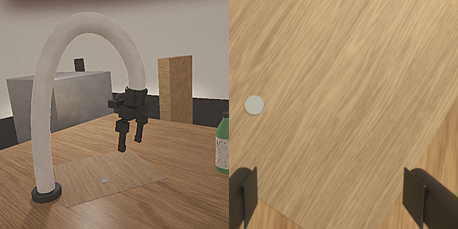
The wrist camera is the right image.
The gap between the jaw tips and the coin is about 14.0 centimetres.
